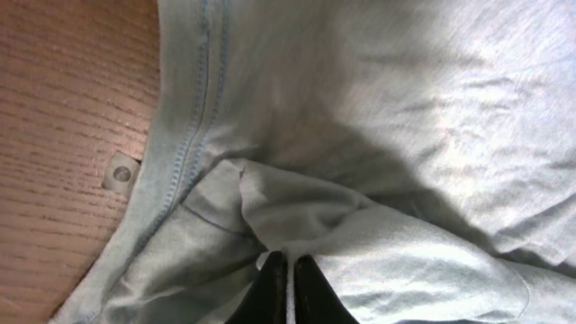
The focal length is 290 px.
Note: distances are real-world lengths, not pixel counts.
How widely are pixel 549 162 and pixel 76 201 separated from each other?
0.223 m

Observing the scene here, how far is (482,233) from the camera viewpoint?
0.155m

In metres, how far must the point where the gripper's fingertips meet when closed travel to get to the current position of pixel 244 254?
0.039

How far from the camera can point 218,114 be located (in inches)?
4.21

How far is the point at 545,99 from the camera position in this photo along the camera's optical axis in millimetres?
135

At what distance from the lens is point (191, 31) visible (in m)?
0.095

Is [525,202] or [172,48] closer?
[172,48]

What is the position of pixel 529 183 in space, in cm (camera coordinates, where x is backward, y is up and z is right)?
(-15.2, -1.1, 12.6)

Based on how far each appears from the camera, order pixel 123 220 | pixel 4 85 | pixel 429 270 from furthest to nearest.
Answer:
pixel 429 270 → pixel 123 220 → pixel 4 85

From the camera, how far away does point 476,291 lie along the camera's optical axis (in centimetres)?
14.9

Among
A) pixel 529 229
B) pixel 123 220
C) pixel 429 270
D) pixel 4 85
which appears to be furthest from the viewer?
pixel 529 229

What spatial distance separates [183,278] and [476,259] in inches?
5.57

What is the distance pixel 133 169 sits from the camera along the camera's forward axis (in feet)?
0.376

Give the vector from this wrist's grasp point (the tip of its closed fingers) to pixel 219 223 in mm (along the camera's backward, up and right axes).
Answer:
(-26, 8, -29)

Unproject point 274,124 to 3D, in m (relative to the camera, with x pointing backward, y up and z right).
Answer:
(-0.113, 0.015, -0.006)

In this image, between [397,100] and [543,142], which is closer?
[397,100]

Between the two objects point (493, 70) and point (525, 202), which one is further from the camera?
point (525, 202)

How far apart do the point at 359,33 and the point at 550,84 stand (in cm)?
9.8

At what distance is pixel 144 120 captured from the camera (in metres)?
0.109

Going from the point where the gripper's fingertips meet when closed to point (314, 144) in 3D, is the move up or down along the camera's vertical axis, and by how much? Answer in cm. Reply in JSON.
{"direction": "up", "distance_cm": 4.1}

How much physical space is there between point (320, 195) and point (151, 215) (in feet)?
0.226

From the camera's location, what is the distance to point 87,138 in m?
0.107

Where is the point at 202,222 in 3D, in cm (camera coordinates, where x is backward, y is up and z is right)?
(-12.0, -2.5, -3.6)

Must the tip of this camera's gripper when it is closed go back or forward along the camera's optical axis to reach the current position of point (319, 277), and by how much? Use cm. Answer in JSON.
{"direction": "back", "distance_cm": 2.3}

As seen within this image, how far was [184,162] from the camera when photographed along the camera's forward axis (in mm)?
110

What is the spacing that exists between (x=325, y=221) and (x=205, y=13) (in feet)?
0.295

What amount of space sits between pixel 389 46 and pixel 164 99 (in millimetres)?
85
